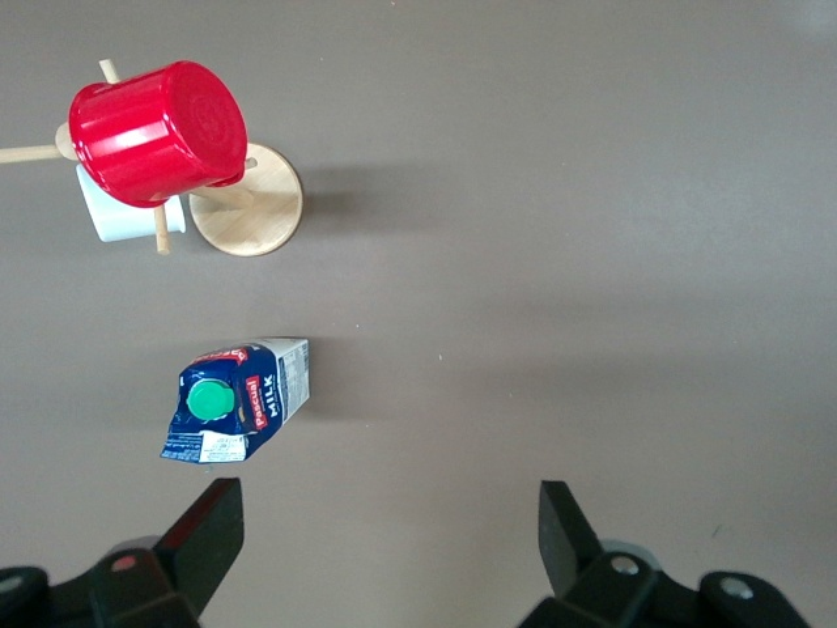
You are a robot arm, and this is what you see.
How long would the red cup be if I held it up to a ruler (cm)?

approx. 9.3 cm

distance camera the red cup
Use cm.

approx. 27.2 cm

